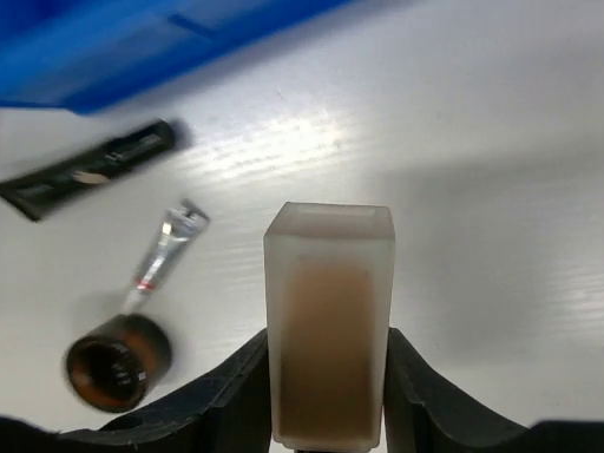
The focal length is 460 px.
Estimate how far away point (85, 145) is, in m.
0.231
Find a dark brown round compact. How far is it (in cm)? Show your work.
Pixel: (116, 365)
Edges: (90, 332), (149, 391)
Size in the image = √((149 − 90)² + (391 − 332)²) = 83 px
Physical size ≈ 4.2 cm
Depth = focal length × physical size / size in the image = 460 × 4.2 / 83 = 23.3 cm
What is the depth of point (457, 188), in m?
0.215
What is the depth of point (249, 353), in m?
0.118
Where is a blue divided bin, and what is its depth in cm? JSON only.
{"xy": [79, 56], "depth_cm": 14.0}
